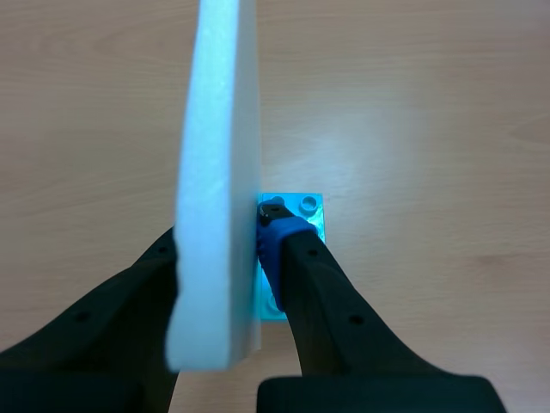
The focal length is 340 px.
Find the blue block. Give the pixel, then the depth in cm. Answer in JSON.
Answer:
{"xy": [308, 205], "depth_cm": 17.3}

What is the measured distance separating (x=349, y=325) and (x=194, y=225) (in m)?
0.041

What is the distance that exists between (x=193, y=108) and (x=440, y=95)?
22.1cm

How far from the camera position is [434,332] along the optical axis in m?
0.195

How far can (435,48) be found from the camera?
0.858ft

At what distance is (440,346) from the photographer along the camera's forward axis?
19.3cm

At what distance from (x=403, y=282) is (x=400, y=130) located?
10.5cm

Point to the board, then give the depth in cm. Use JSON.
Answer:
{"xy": [219, 172], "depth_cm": 8.2}

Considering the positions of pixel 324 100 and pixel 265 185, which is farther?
pixel 324 100

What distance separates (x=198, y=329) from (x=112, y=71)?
24.1 centimetres

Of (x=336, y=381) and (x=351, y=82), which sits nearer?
(x=336, y=381)

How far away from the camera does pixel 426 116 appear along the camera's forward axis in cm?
24.0

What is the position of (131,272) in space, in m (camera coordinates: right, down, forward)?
(-0.036, 0.016, 0.081)

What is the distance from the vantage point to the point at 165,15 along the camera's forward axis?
26.8 cm

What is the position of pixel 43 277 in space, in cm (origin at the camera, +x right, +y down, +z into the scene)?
(-14.2, 4.4, 19.9)

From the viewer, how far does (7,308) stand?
0.193m

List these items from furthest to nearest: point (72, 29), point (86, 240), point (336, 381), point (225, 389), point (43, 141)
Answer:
point (72, 29) → point (43, 141) → point (86, 240) → point (225, 389) → point (336, 381)

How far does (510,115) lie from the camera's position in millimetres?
240

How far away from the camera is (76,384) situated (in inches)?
1.82
